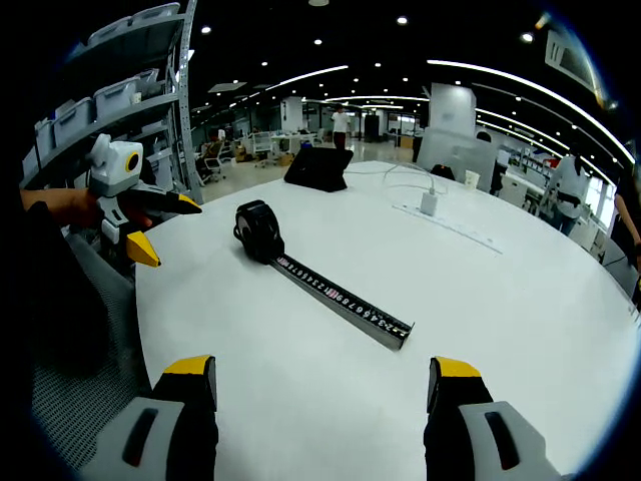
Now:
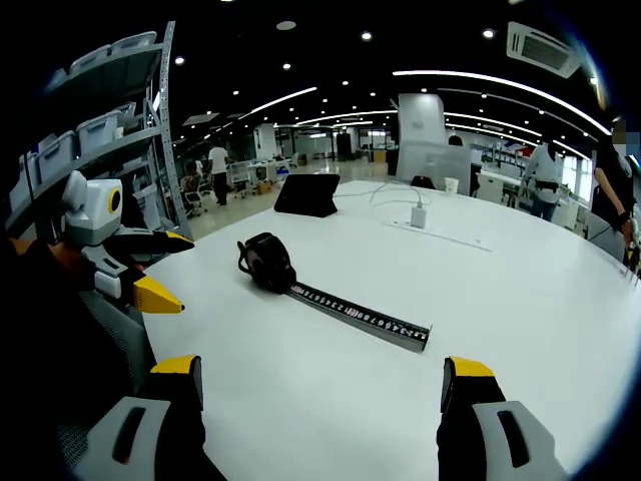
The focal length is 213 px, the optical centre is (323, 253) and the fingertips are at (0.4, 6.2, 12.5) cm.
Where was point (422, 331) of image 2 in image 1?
[403, 327]
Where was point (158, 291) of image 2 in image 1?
[144, 245]
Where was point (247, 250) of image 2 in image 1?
[238, 216]
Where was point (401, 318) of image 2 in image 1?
[382, 308]
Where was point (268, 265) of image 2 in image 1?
[256, 233]
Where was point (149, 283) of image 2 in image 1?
[139, 237]
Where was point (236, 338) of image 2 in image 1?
[213, 303]
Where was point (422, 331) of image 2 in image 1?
[402, 327]
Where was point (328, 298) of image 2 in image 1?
[310, 274]
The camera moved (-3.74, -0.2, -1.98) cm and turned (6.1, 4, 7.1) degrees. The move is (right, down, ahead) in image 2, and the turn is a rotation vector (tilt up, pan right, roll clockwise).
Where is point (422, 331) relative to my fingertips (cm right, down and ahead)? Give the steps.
Same point in image 1: (403, 327)
Lens distortion: too large to triangulate
Depth by eye ≈ 21.9 cm
Right of the camera ≈ 11.7 cm
Down from the camera ≈ 9.1 cm
Offset = (right, down, depth) − fingertips = (11.7, 9.1, 21.9) − (0.4, 6.2, 12.5) = (11.3, 2.9, 9.4) cm
Is that point where the fingertips would close? no
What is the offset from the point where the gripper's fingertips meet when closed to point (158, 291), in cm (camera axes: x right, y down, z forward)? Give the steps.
Same point in image 1: (144, 245)
Lens distortion: too large to triangulate
Depth by eye ≈ 13.2 cm
Right of the camera ≈ -13.3 cm
Down from the camera ≈ 3.0 cm
Offset = (right, down, depth) − fingertips = (-13.3, 3.0, 13.2) − (0.4, 6.2, 12.5) = (-13.7, -3.2, 0.7) cm
Is that point where the fingertips would close? no
